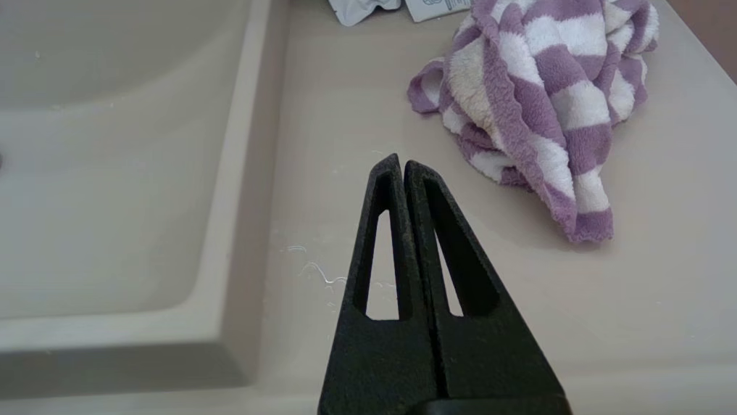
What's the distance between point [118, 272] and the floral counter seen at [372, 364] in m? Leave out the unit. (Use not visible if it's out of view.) not visible
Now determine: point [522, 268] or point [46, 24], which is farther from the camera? point [46, 24]
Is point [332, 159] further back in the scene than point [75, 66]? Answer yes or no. No.
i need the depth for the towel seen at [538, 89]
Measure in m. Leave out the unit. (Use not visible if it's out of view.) 0.271
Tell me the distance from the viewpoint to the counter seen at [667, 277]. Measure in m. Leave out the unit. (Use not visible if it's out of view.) 0.275
